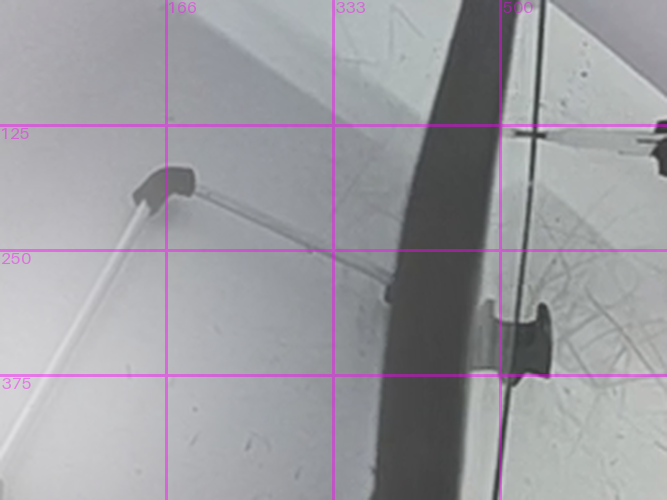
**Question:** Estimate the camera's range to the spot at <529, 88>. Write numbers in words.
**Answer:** five hundred twenty-six millimetres

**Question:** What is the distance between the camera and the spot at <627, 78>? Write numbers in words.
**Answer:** six hundred twenty-one millimetres

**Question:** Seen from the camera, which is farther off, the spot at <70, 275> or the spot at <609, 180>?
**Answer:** the spot at <609, 180>

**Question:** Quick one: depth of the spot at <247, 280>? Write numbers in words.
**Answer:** three hundred twenty-one millimetres

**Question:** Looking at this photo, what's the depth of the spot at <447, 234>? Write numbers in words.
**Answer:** sixty millimetres

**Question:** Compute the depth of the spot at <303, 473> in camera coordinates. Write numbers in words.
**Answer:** two hundred eighty-one millimetres

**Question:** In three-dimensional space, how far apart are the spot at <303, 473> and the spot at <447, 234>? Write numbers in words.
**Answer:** two hundred thirty-three millimetres

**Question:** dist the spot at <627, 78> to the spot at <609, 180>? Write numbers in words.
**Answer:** one hundred fifty-eight millimetres

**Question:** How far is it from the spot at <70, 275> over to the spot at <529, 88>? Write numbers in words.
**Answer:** three hundred thirty-seven millimetres

